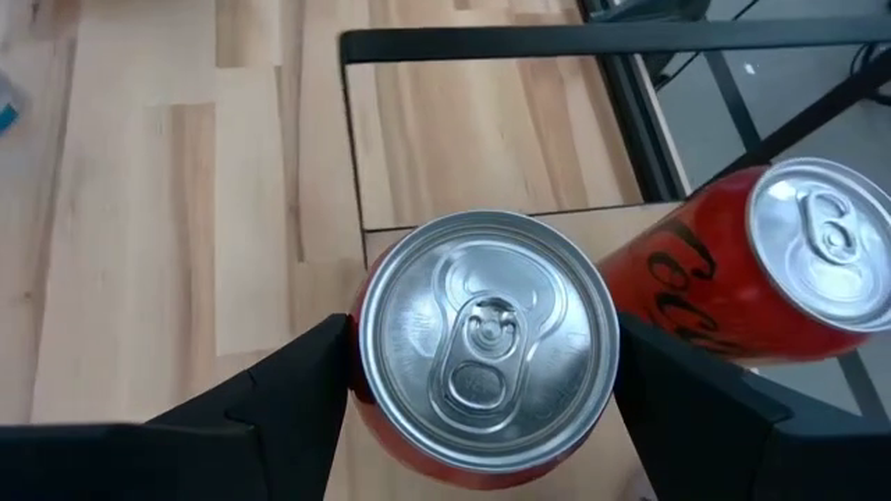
[request] how far to the can at pixel (487, 331) from the fingertips
(Unit: inches) Answer in a sentence.
[reply] The can at pixel (487, 331) is 0.5 inches away.
